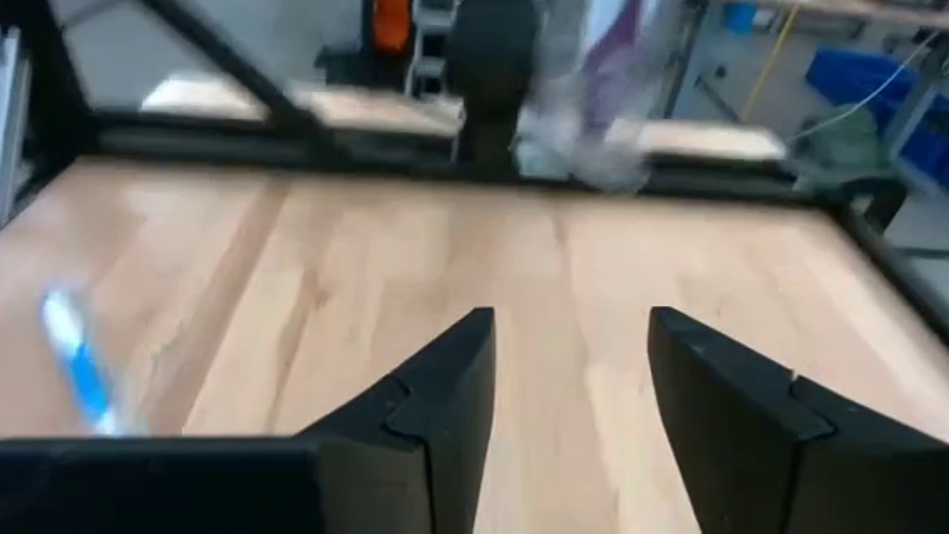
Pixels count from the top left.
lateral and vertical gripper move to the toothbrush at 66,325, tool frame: 0.29 m left / 0.11 m down
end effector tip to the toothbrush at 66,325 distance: 0.36 m
